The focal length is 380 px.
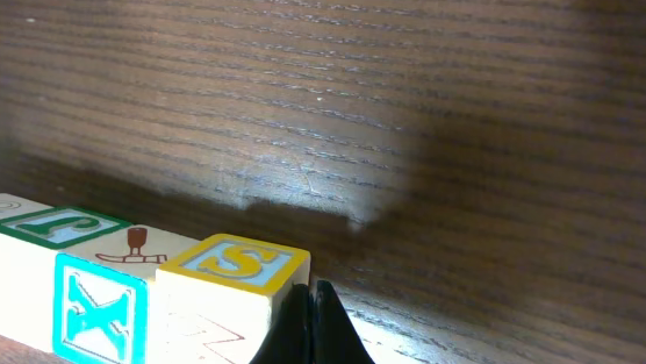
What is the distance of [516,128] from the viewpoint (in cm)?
9.1

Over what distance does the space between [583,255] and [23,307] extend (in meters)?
0.14

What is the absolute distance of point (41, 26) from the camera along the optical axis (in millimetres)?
120

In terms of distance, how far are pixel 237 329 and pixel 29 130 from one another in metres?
0.11

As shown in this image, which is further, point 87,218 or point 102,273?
point 87,218

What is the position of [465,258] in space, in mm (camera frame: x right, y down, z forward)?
(36, 19, 97)

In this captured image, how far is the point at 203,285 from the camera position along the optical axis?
0.263ft

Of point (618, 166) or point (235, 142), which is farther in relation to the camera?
point (235, 142)

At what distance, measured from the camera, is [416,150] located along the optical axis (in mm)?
97

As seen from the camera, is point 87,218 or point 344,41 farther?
point 87,218

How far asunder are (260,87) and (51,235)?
0.07m

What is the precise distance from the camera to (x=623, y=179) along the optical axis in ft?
0.28

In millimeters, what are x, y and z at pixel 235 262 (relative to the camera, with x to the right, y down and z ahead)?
(-22, 20, 92)

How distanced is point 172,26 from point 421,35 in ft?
0.23

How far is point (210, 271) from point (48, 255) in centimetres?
4.6

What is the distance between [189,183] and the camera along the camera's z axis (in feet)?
0.37

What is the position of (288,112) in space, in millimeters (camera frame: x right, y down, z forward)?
(-10, -19, 104)

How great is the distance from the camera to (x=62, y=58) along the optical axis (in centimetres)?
12.0

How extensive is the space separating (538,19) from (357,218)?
0.207 feet

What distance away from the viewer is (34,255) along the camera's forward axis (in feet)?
0.31

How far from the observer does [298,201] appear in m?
0.11
